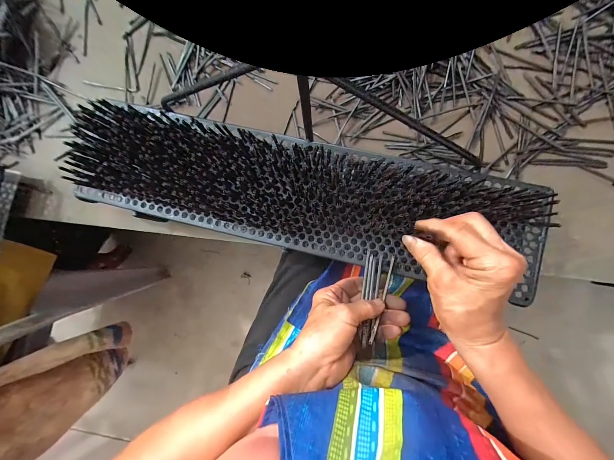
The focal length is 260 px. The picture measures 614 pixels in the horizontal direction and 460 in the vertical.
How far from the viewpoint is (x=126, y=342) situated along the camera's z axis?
70.2 cm

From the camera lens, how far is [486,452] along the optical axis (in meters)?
0.177

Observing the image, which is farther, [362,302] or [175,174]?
[175,174]

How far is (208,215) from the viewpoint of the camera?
1.135ft

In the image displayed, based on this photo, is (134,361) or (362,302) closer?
(362,302)

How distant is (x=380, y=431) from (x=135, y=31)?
667 mm

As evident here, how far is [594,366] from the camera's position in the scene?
868 millimetres

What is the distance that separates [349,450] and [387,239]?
21.5 centimetres

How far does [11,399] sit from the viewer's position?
1.551 ft

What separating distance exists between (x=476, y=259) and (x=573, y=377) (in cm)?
109.2

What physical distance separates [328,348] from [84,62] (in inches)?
24.51

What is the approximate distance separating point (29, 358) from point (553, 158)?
38.20 inches

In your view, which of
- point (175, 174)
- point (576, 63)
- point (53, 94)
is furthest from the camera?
point (53, 94)

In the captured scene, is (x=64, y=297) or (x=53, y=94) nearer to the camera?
(x=53, y=94)

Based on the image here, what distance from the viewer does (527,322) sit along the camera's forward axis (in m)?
0.901

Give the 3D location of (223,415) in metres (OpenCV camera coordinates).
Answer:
(-0.078, 0.174, 0.244)

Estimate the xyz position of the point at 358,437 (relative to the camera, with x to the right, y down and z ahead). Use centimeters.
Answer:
(3.7, 15.2, 19.1)

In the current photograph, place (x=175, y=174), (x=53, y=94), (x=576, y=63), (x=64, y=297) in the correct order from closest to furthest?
(x=175, y=174)
(x=576, y=63)
(x=53, y=94)
(x=64, y=297)

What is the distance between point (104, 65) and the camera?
0.454 metres

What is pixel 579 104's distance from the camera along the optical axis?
1.316 feet

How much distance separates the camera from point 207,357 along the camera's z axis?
950 millimetres

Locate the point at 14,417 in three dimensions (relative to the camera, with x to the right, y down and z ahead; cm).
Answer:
(-54.0, 34.6, 48.1)

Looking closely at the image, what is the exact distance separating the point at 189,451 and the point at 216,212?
246 millimetres
